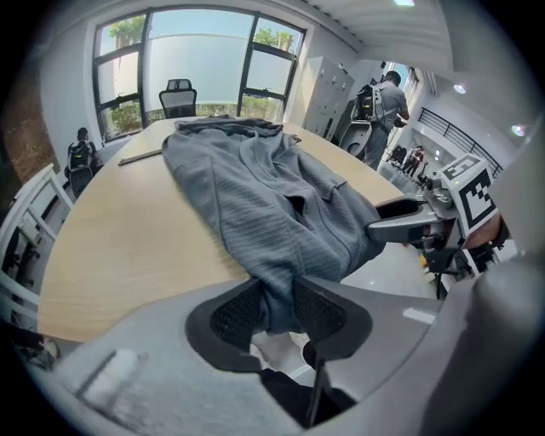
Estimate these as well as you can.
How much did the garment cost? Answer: The photo can't tell me what the garment cost.
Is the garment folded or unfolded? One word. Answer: Unfolded
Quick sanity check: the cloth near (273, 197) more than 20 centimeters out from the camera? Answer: no
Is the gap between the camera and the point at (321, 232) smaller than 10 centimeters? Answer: no
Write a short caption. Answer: Grippers hold a grey garment over a light wooden table in a bright room with large windows.
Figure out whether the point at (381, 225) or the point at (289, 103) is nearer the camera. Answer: point at (381, 225)
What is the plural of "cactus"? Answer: Cacti or cactuses
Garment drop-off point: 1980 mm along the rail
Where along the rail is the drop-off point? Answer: The drop-off point is 1980 mm along the rail.
